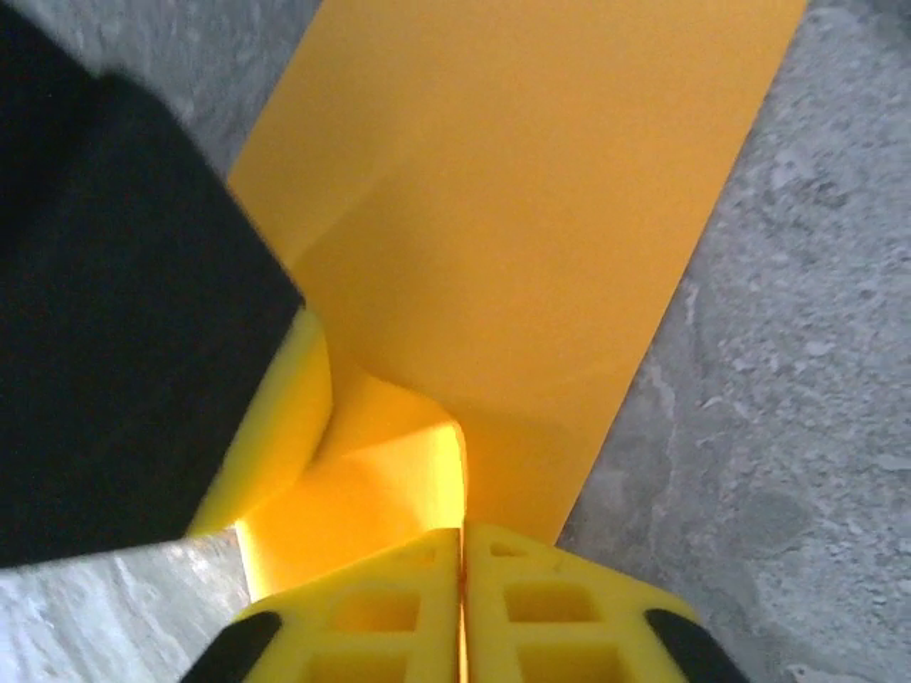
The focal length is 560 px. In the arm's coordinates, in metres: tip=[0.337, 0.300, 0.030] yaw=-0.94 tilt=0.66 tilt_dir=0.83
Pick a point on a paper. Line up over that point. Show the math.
Paper: at (527, 242)
Spot straight below the gripper: (473, 542)
Offset right in the picture ≈ 0.013 m
Offset up in the picture ≈ 0.059 m
Picture right, in the arm's axes = (cos(yaw), sin(yaw)) = (cos(-0.94), sin(-0.94)) = (0.590, -0.808)
Picture up, in the arm's axes = (-sin(yaw), cos(yaw)) = (0.808, 0.590)
Move = offset right · picture right + offset up · picture up = 0.013 · (0.590, -0.808) + 0.059 · (0.808, 0.590) = (0.055, 0.024) m
Goal = tip + move = (0.337, 0.300) + (0.055, 0.024) = (0.392, 0.324) m
Length of the move = √(0.055² + 0.024²) = 0.060 m
Lined up before the move (within 0.02 m)? 0.060 ≥ 0.02, so no
